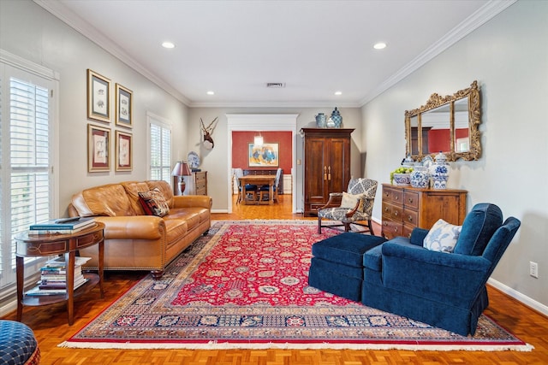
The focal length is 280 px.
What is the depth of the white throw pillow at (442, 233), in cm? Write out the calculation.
Opposite edges: (442, 219), (431, 250)
True size ≈ 25.4 cm
Size in the image = √((442 − 431)² + (250 − 219)²) = 33 px
Depth = focal length × true size / size in the image = 280 × 25.4 / 33 = 215.5 cm
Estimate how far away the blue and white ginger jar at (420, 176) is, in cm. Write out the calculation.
Opposite edges: (419, 162), (419, 188)
True size ≈ 30.9 cm
Size in the image = 188 − 162 = 26 px
Depth = focal length × true size / size in the image = 280 × 30.9 / 26 = 332.8 cm
